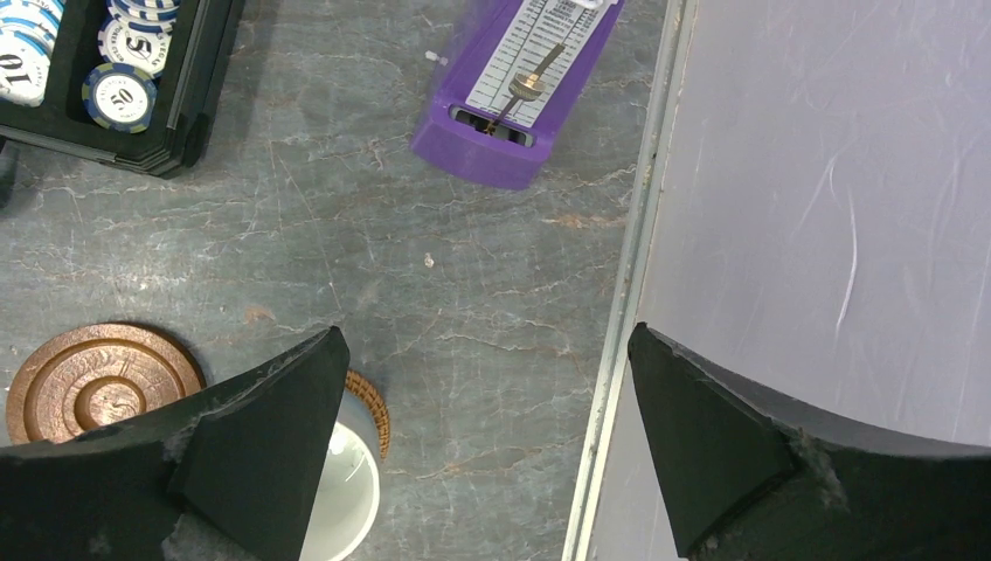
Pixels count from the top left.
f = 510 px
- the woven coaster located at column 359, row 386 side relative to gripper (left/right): left
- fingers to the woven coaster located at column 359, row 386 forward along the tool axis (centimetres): 9
